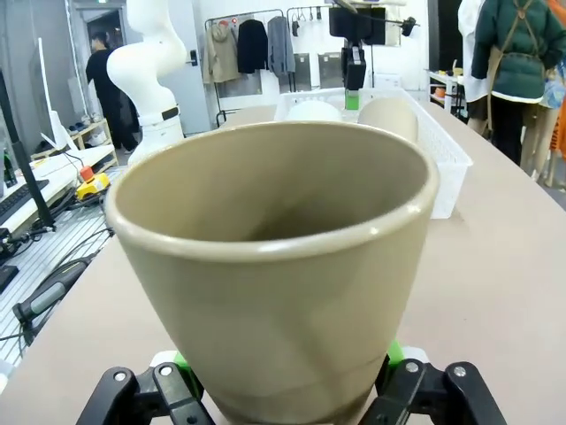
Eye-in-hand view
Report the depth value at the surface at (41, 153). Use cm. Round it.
219 centimeters
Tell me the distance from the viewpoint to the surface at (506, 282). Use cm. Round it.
23 centimeters
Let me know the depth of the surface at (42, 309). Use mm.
410 millimeters
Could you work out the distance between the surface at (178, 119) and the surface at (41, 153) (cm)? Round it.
233 centimeters
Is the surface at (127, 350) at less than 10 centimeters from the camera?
no
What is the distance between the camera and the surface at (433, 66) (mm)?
3316 millimeters
